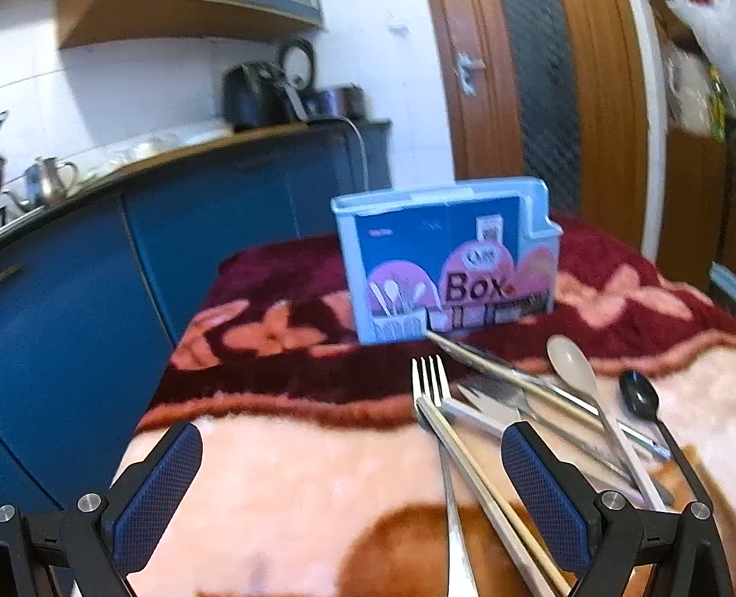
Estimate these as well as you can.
Point (554, 59) sits 1.035 m from the camera.
The depth of point (371, 136) is 1.342 m.
In camera coordinates, point (605, 262) has a depth of 0.369 m.
